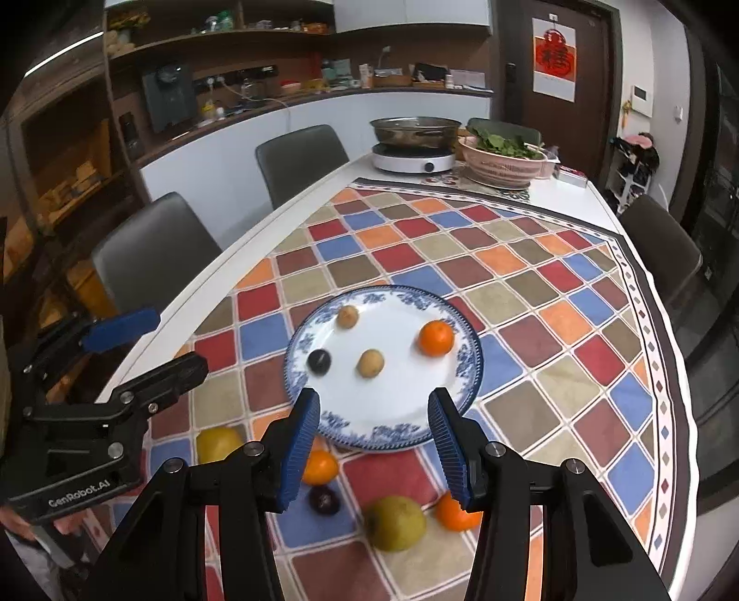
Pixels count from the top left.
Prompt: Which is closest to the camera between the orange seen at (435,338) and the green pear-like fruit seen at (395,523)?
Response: The green pear-like fruit

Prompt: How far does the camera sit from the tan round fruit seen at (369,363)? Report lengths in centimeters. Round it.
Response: 29cm

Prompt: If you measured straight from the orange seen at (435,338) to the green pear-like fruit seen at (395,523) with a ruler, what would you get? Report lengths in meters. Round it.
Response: 0.19m

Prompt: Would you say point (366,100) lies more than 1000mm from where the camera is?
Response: Yes

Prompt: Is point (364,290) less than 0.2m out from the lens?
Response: No

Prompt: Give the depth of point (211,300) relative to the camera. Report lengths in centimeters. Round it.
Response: 42cm

